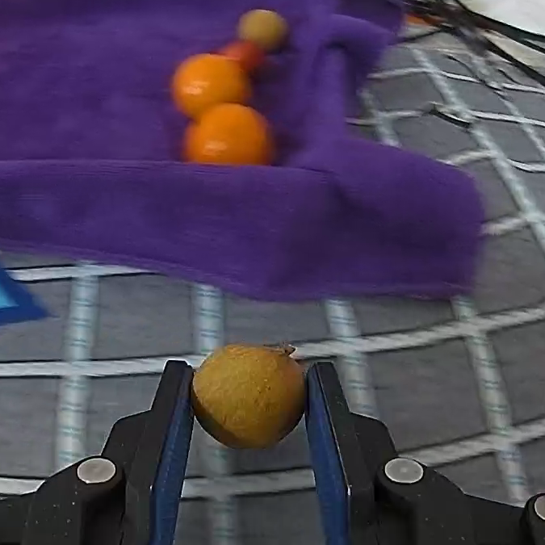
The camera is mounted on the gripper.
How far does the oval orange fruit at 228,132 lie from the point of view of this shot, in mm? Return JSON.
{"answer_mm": 175}
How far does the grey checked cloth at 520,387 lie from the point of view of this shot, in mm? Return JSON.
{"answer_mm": 136}
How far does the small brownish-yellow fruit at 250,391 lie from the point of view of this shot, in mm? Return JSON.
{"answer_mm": 101}
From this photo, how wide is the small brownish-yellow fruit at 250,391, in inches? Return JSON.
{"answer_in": 1}
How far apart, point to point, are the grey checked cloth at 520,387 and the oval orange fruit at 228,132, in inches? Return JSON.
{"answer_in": 5}
